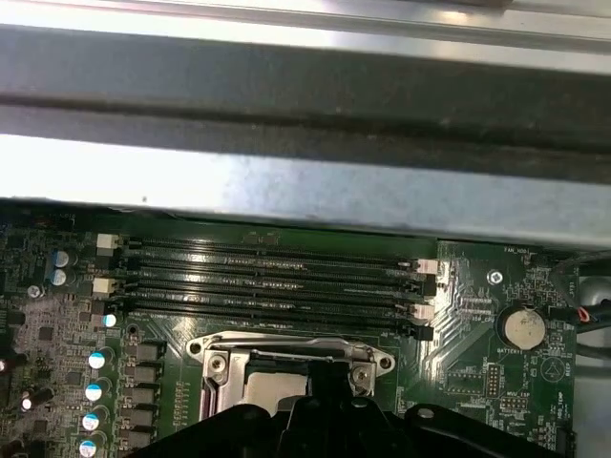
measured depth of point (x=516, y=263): 0.19m.
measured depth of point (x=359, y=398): 0.12m.
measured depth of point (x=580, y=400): 0.20m.
